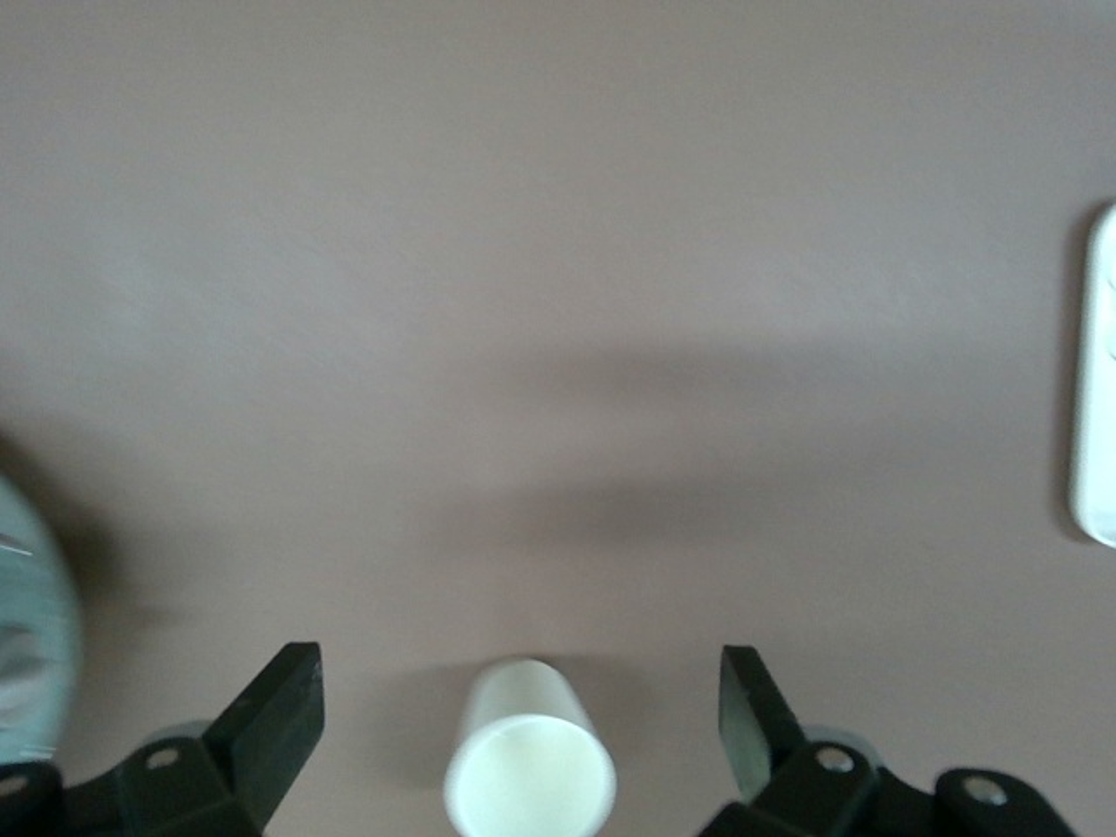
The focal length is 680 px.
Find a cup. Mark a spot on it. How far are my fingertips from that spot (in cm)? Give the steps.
Where the fingertips would meet: at (521, 681), depth ≈ 16.4 cm
Cup: at (532, 775), depth ≈ 32.1 cm
Ahead = object depth - fingertip depth = 32.1 - 16.4 = 15.7 cm
Right of the fingertips ≈ -0.4 cm
Down from the fingertips ≈ 10.5 cm
Total distance = √(ahead² + right² + down²) = √(15.7² + (-0.4)² + 10.5²) = 18.9 cm
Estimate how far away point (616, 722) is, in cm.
41.4
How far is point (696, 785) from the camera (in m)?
0.427
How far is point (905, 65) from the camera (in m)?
0.389
